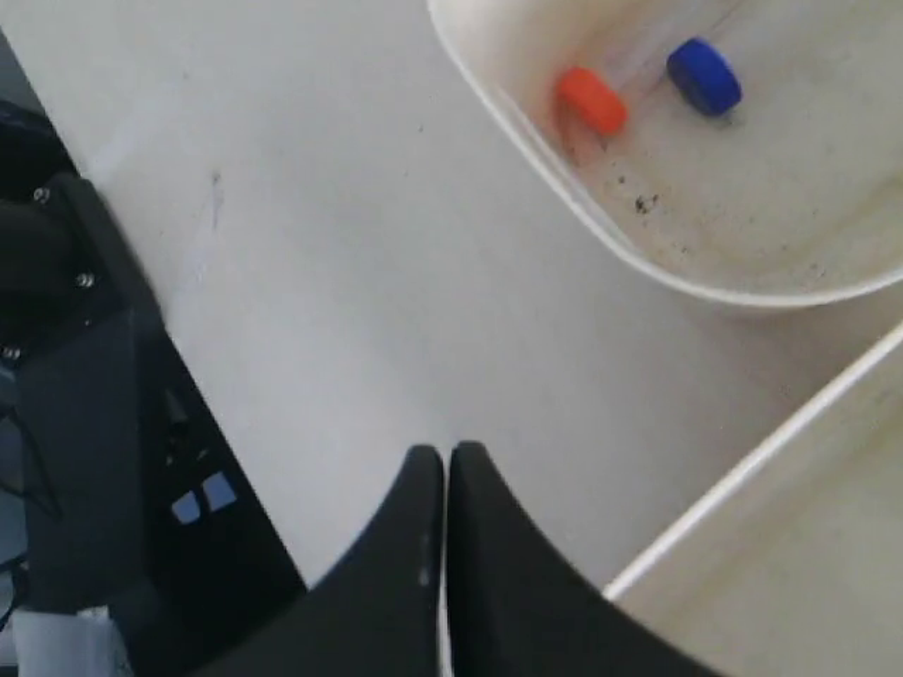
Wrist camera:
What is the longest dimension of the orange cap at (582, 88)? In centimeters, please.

Estimated 3.6 centimeters.

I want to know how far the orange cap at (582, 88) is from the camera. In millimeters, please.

Close to 316 millimeters.

